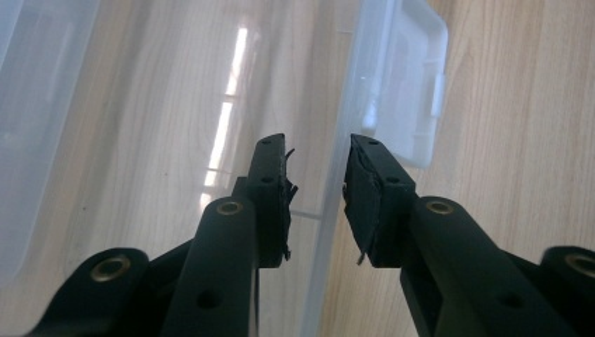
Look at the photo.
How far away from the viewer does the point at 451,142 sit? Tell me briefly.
The point at 451,142 has a depth from the camera of 18.6cm.
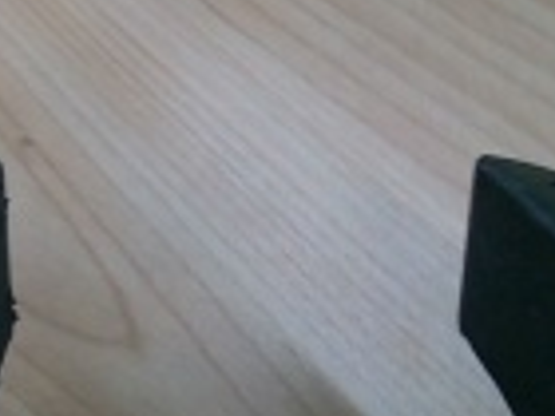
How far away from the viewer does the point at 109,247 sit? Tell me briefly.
The point at 109,247 has a depth from the camera of 13.1cm.
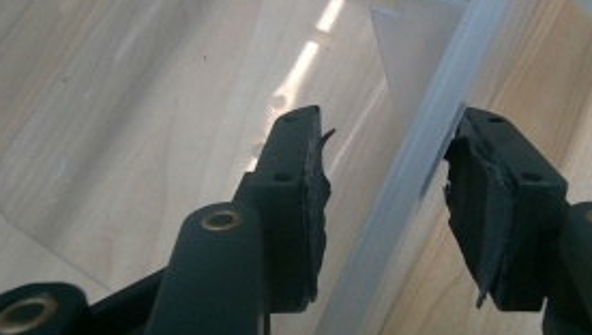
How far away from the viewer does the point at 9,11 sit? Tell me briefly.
The point at 9,11 has a depth from the camera of 24.3cm.
